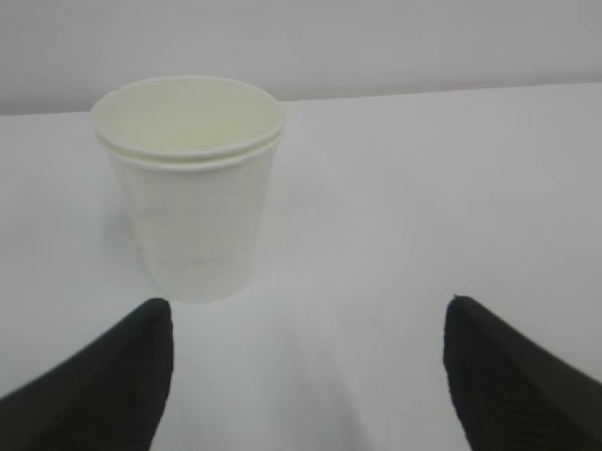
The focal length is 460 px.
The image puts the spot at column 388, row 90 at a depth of 18.4 inches.
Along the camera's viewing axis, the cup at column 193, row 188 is 7.1 inches out.
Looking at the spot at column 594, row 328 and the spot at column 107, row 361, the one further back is the spot at column 594, row 328.
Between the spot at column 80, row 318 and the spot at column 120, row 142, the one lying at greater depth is the spot at column 80, row 318.
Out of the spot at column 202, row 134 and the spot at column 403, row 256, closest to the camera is the spot at column 202, row 134.
